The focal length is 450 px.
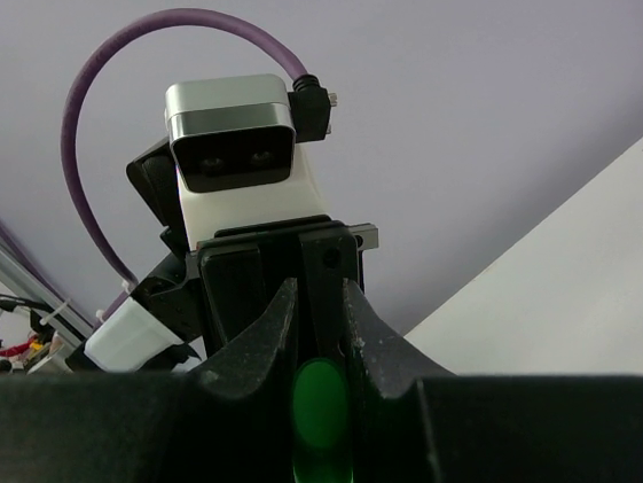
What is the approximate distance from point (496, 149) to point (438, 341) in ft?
1.05

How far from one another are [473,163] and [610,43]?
293mm

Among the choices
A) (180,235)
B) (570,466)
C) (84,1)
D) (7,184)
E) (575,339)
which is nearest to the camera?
(570,466)

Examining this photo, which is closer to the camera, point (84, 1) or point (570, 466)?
point (570, 466)

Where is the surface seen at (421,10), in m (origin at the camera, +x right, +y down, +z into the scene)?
(0.143, -0.329, 0.628)

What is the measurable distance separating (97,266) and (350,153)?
0.40m

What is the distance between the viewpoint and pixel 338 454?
0.334 ft

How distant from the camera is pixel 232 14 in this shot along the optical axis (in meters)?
0.58

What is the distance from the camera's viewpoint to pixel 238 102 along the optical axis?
147 mm

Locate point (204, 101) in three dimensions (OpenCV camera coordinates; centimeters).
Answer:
(-3.8, -4.6, 14.6)

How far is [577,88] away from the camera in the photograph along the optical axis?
0.71 metres

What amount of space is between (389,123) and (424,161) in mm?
83

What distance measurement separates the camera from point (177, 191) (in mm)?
235

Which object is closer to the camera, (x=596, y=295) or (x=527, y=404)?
(x=527, y=404)

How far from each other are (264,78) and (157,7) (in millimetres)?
521

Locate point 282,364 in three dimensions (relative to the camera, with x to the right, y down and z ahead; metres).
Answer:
(-0.007, 0.023, 0.084)

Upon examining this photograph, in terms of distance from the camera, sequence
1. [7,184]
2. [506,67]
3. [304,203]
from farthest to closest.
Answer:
[506,67] > [7,184] > [304,203]

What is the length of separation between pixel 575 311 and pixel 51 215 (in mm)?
678

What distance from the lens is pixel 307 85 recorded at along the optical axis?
0.523 feet

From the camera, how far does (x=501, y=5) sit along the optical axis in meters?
0.65

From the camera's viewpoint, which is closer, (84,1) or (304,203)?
(304,203)

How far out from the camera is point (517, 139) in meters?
0.71

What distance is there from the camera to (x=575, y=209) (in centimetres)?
63.3
